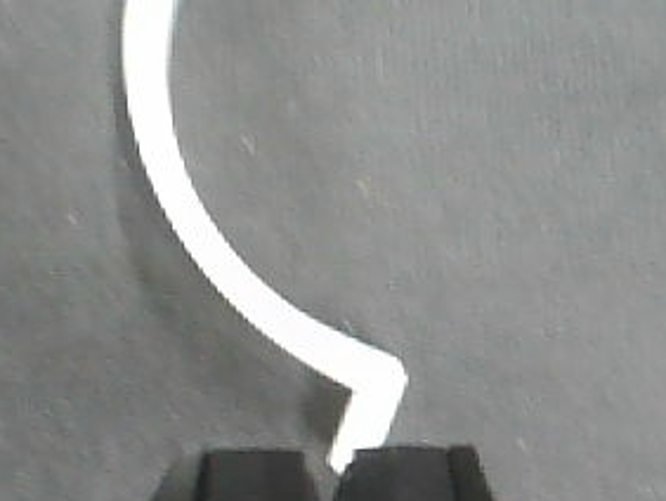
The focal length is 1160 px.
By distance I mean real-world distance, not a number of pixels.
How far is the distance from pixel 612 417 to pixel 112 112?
13.2 cm

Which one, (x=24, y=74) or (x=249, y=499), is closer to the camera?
(x=249, y=499)

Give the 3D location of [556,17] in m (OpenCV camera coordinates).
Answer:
(0.053, -0.055, 0.275)

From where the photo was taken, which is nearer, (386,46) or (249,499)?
(249,499)

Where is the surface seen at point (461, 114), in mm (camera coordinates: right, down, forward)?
(30, -32, 270)

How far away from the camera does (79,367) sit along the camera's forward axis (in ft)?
0.834

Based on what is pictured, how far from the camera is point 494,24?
10.75 inches

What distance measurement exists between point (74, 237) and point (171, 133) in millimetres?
32

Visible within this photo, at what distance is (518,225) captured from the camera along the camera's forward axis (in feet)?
0.881

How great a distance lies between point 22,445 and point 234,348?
0.050 m

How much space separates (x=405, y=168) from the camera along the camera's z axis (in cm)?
26.7

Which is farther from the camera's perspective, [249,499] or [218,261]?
[218,261]

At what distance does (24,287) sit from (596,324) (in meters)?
0.128

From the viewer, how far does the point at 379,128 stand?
0.267 metres

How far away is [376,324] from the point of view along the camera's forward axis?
0.262 meters

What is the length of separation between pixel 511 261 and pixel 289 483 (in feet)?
0.565

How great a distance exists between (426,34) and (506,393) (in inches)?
3.33

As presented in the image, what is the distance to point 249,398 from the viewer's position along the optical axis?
0.844 feet

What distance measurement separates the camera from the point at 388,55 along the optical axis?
0.883ft

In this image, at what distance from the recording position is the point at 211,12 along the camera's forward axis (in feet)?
0.872

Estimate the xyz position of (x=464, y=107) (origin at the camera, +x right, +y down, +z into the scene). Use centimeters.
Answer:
(3.0, -3.3, 27.0)
